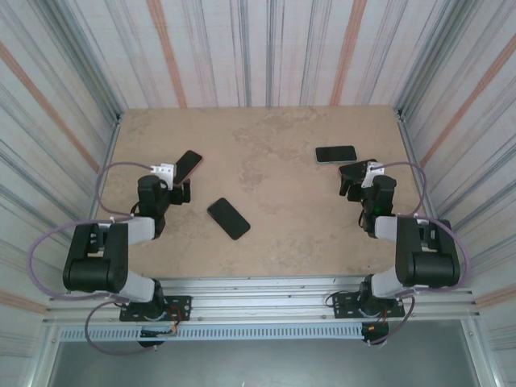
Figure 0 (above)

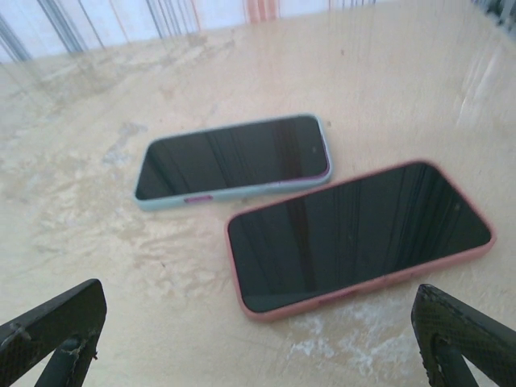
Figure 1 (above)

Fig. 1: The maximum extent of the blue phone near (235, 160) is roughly 150 mm.
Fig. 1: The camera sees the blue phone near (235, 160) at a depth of 246 mm.
